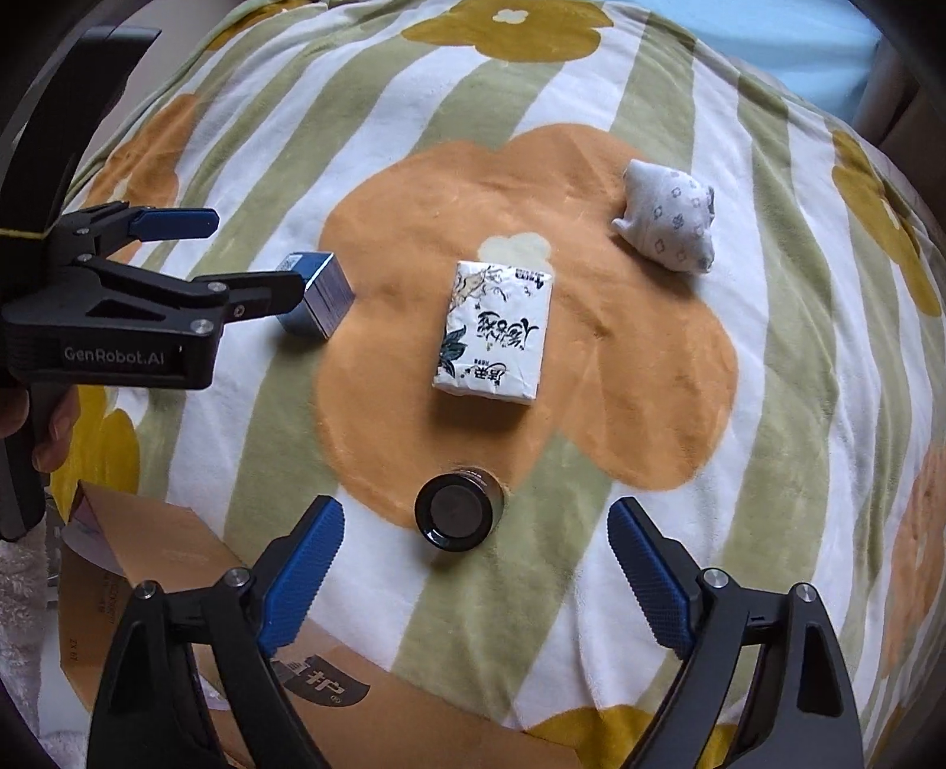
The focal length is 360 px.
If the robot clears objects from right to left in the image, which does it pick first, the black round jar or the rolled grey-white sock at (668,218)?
the rolled grey-white sock
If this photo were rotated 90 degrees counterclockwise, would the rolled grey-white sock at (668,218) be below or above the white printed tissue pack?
above
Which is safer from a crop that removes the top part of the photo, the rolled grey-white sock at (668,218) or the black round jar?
the black round jar
